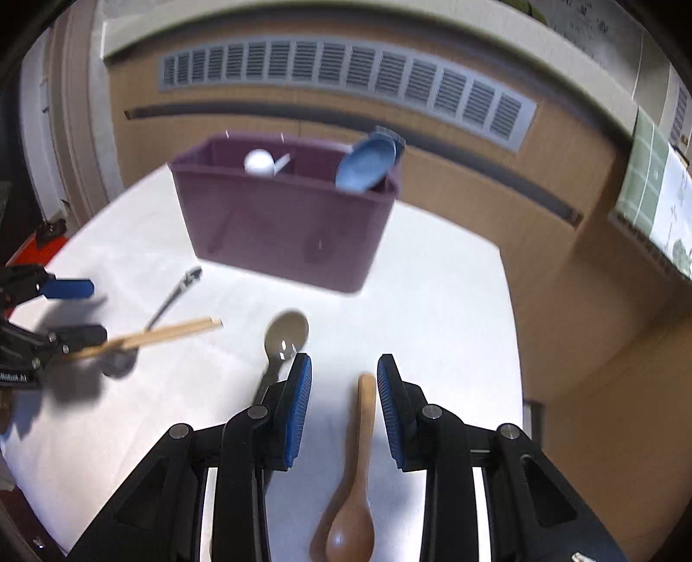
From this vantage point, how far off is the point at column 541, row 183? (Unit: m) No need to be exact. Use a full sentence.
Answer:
The scene depth at the point at column 541, row 183 is 0.26 m.
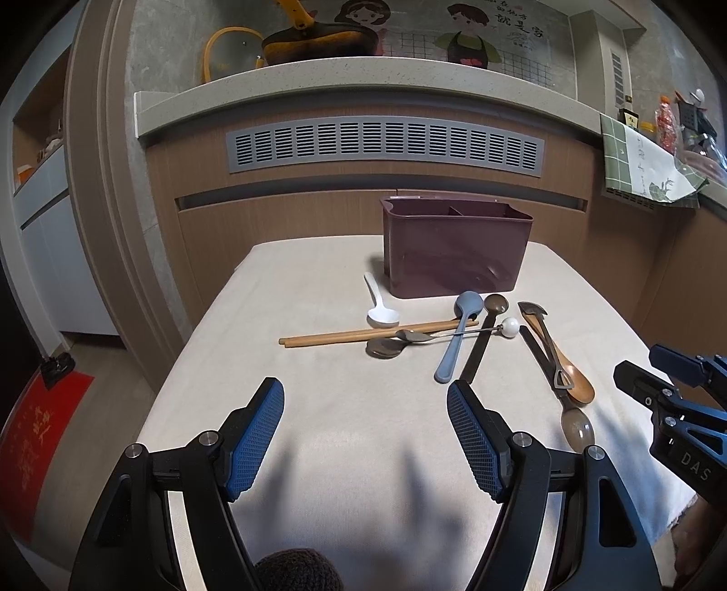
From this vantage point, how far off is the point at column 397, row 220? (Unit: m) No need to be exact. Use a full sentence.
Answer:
The scene depth at the point at column 397, row 220 is 0.28 m.
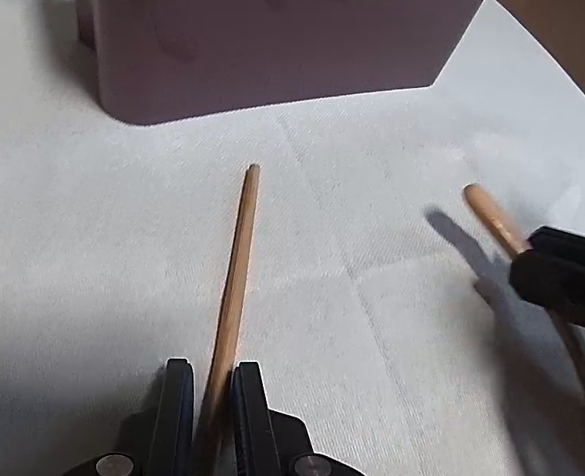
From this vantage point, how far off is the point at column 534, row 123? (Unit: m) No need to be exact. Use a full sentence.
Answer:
The scene depth at the point at column 534, row 123 is 0.26 m.
